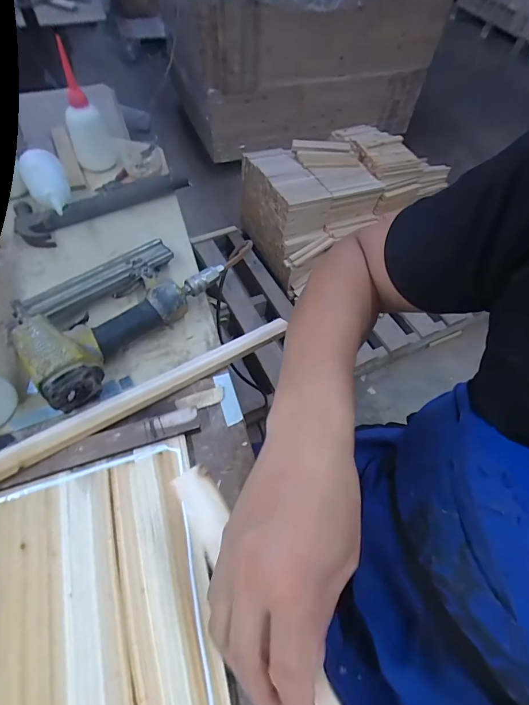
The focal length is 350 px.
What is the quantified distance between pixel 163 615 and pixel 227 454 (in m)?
0.14

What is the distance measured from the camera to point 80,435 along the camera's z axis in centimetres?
36.4

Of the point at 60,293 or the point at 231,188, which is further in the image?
the point at 231,188

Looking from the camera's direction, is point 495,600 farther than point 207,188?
No

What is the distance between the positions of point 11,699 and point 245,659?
0.699ft

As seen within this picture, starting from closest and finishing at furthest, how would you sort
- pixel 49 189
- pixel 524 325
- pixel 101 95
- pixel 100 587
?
pixel 524 325 → pixel 100 587 → pixel 49 189 → pixel 101 95

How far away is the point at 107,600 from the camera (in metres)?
0.29

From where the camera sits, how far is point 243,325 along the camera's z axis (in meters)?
1.23

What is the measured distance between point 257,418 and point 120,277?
2.312 ft

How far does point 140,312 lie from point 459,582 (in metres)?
0.41

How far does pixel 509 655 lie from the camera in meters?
0.27

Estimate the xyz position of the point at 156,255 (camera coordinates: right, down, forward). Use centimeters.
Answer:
(-15.4, -13.9, 50.1)

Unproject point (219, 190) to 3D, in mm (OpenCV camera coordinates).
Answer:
(-227, -822, 1775)

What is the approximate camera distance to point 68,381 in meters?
0.36

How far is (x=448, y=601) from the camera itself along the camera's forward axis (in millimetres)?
302

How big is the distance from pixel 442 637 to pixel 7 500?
41.7 centimetres

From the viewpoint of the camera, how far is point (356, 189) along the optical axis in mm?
1156

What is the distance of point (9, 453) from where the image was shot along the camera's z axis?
33.7cm

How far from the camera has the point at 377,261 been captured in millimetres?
318

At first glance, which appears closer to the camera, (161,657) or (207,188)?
(161,657)

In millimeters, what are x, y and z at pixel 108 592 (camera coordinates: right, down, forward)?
(-132, 203, 298)

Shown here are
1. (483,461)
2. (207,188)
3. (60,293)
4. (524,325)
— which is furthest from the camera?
(207,188)

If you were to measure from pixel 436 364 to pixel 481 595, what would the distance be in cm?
104.8
